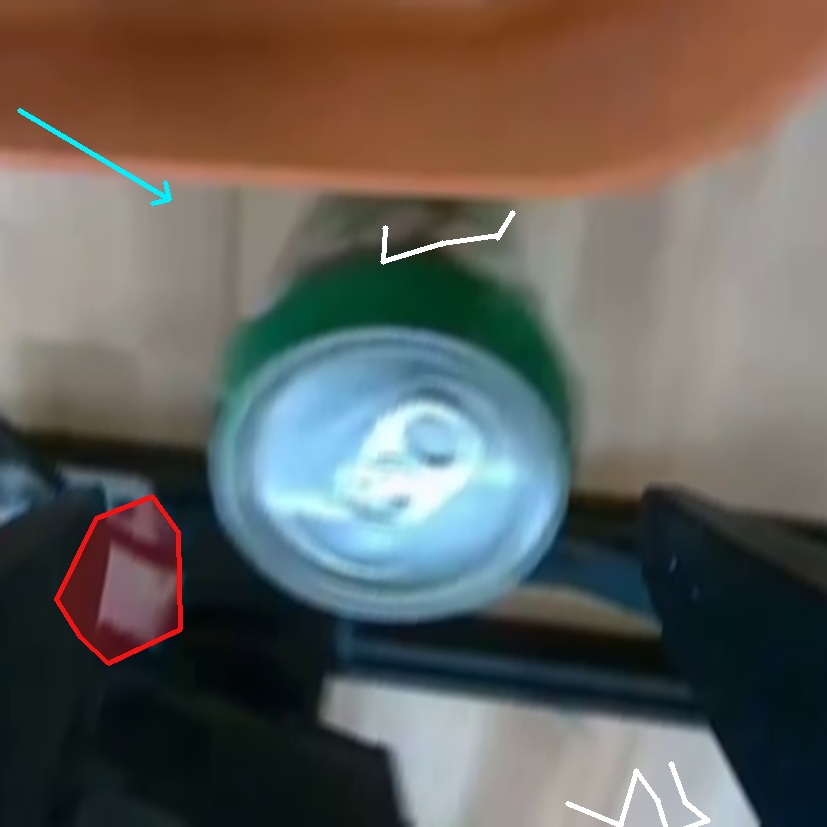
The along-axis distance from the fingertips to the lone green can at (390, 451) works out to 2.1 centimetres.
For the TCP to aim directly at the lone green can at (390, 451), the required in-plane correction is 0.4 centimetres right and 0.0 centimetres up.
